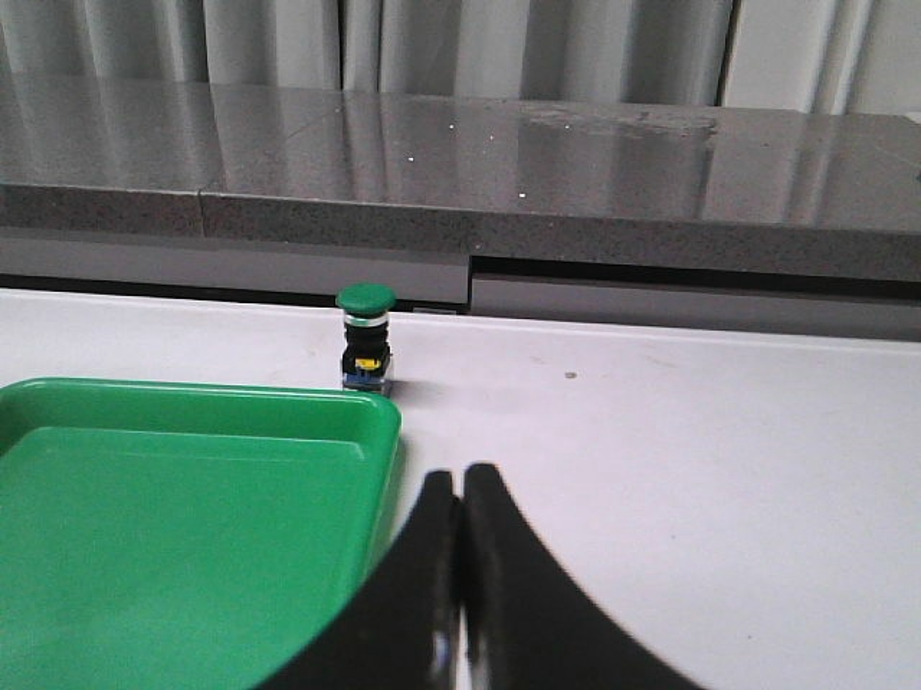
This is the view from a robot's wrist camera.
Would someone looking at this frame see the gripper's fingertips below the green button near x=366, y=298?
yes
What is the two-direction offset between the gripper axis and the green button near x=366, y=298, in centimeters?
left: 6, then down: 7
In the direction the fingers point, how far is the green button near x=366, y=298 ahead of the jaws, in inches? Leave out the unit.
13
